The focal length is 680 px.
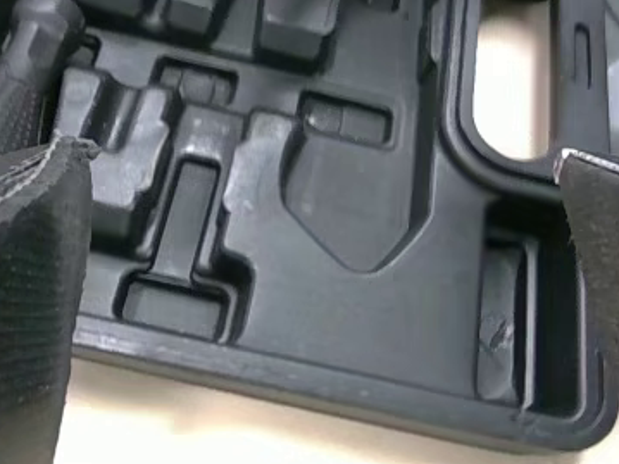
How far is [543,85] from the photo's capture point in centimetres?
22.3

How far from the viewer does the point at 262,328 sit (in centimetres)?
16.0

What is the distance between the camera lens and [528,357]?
0.181 meters

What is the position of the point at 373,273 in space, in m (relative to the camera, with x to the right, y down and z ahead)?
(0.016, 0.010, 0.173)

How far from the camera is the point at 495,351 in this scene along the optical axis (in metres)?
0.178

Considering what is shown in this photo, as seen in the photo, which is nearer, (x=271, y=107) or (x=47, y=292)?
(x=47, y=292)

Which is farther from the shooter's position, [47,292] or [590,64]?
[590,64]

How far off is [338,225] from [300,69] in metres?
0.052

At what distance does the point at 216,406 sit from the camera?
169 millimetres

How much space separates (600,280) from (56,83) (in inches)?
5.98

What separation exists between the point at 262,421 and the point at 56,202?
104 mm

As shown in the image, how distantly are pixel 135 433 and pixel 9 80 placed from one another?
0.325 feet

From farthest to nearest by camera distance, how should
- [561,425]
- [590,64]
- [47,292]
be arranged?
[590,64] > [561,425] > [47,292]

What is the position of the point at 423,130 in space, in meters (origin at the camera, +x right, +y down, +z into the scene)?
(0.033, -0.030, 0.199)

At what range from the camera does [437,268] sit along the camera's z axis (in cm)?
17.5

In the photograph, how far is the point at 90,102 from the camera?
0.583 feet

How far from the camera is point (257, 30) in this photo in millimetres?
206

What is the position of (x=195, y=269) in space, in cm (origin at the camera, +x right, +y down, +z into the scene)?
(-2.9, 0.9, 17.0)

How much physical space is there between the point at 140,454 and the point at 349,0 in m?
0.152

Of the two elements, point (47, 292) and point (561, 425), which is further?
point (561, 425)

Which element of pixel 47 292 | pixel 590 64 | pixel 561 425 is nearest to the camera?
pixel 47 292

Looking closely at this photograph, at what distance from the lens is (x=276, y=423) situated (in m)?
0.169

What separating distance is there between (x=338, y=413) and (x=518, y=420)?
4.1 centimetres
